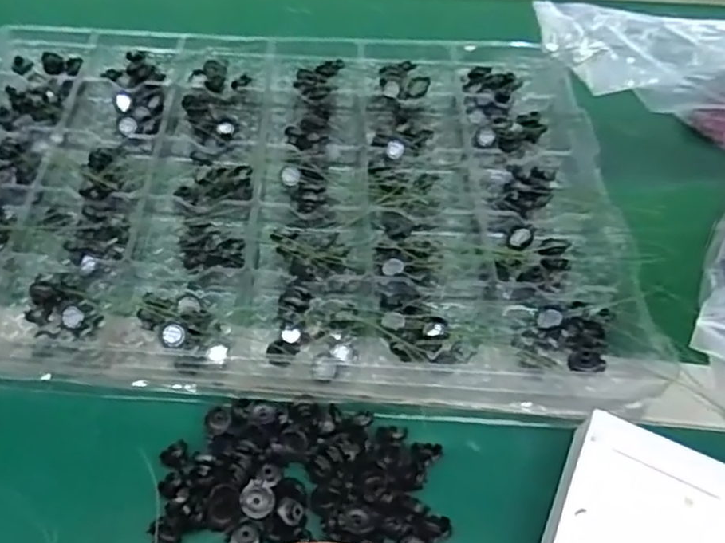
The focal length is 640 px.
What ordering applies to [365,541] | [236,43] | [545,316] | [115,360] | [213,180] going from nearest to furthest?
[365,541], [115,360], [545,316], [213,180], [236,43]

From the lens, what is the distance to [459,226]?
1.409ft

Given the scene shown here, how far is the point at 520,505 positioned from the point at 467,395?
0.062m

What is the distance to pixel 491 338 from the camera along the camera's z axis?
0.376m

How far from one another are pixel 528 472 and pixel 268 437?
135 mm

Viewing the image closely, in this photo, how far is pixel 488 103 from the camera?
50.6 cm

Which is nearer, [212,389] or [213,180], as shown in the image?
[212,389]

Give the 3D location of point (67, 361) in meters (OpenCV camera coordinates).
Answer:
(-0.167, 0.051, 0.339)

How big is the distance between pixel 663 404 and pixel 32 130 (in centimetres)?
45.3

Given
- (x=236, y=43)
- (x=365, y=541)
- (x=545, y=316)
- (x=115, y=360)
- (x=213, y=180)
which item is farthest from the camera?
(x=236, y=43)

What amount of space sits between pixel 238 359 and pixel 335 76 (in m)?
0.257

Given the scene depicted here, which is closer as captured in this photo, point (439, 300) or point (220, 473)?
point (220, 473)

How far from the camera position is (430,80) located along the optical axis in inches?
20.33

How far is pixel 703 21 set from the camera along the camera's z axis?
0.663 metres

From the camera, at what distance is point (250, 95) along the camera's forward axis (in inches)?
19.36

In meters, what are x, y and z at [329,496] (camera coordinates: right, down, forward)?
(-0.017, 0.111, 0.311)

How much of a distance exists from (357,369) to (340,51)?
28.0 cm

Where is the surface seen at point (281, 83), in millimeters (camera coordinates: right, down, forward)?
(-66, -146, 507)

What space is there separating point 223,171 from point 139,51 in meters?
0.151

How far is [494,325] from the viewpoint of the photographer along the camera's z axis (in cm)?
37.9

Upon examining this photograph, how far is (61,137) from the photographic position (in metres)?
0.444

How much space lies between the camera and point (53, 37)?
507mm
